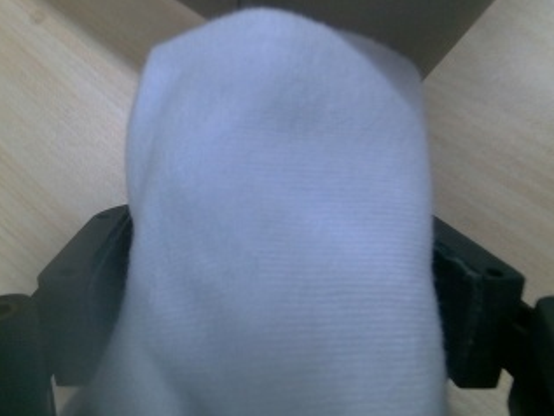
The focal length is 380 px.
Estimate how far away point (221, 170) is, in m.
0.073
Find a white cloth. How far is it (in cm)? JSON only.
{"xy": [280, 318], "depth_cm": 6.5}
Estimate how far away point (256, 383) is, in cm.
6.5
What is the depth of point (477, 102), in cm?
12.5
